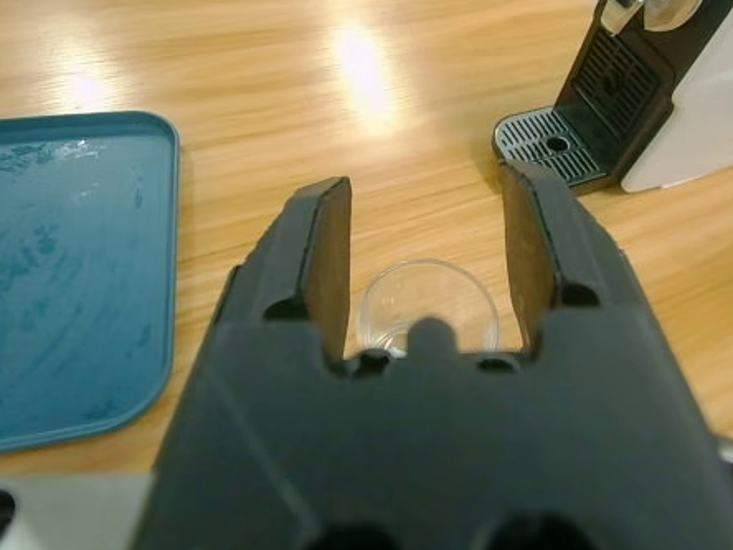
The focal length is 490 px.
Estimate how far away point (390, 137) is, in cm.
41.8
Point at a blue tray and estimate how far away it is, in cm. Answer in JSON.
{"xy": [28, 261], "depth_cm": 31.1}
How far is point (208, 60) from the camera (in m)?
0.441
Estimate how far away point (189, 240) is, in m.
0.337
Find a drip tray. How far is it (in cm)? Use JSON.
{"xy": [537, 137], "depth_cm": 40.7}
